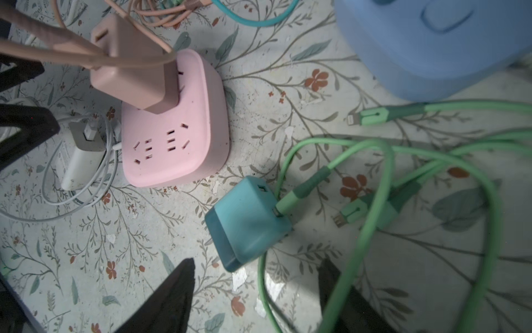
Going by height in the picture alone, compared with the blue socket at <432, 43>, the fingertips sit lower.
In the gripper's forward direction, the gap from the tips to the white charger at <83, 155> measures 0.12 metres.
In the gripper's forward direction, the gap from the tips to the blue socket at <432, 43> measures 0.04 metres.
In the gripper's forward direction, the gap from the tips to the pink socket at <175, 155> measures 0.07 metres.
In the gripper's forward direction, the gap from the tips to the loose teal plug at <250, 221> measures 0.02 metres.
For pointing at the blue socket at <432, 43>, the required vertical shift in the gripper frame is up.
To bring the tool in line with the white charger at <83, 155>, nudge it left.
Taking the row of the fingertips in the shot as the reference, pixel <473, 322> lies below it.
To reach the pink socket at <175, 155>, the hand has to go left.
